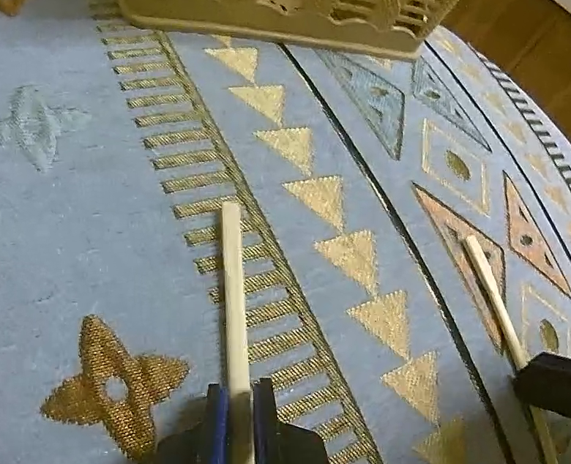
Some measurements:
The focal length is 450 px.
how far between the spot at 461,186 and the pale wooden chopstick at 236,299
They're about 0.142 metres apart.
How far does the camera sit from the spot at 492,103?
Close to 0.291 metres.
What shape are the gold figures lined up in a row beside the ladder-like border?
Triangles
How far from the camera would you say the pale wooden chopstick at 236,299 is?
Estimated at 0.136 metres.
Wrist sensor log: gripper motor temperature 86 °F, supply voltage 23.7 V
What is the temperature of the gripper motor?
The gripper motor temperature is 86 °F.
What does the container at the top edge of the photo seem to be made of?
It seems to be made of plastic.
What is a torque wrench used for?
Tightening bolts to a set torque
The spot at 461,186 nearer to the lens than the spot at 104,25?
no
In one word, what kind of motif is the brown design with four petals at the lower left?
Flower
